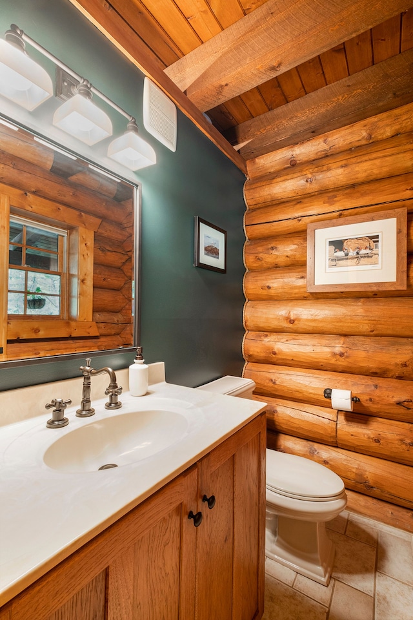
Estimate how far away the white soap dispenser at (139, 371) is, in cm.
124.5
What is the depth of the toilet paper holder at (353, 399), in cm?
185.5
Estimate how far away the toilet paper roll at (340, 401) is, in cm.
179.9
